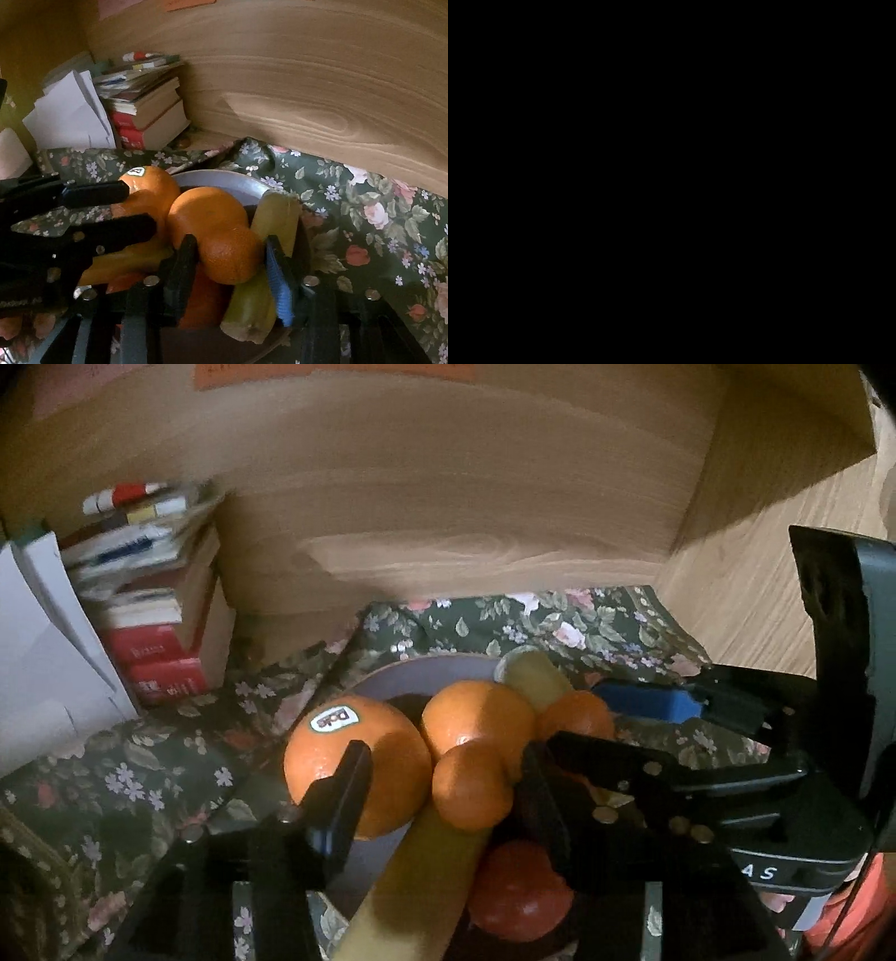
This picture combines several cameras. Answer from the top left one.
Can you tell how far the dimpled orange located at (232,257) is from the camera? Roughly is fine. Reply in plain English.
Close to 102 mm.

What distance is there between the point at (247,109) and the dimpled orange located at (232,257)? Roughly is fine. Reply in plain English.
Around 231 mm.

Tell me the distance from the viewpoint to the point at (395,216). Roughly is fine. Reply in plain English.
It's about 182 mm away.

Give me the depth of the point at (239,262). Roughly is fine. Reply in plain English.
Depth: 103 mm.

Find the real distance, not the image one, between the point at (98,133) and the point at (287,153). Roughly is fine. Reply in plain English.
That's roughly 286 mm.

